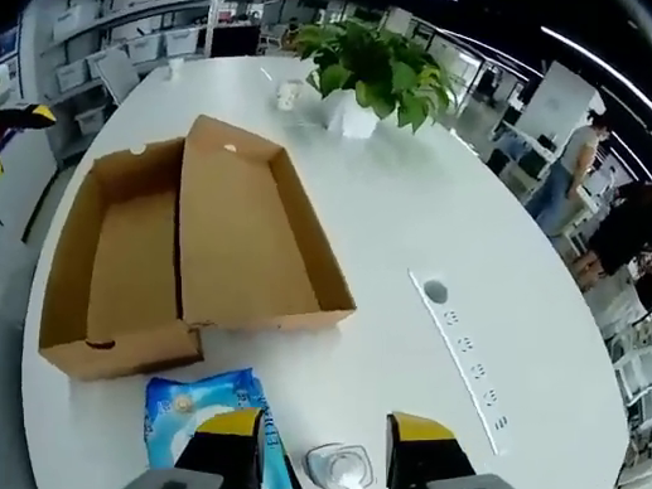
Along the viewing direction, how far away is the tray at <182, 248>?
about 20.4 cm
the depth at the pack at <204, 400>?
about 17.8 cm
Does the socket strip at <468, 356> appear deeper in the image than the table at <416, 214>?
no
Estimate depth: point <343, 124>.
about 58.9 cm
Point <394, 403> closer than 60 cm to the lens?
yes
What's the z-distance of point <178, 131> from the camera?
about 50.7 cm
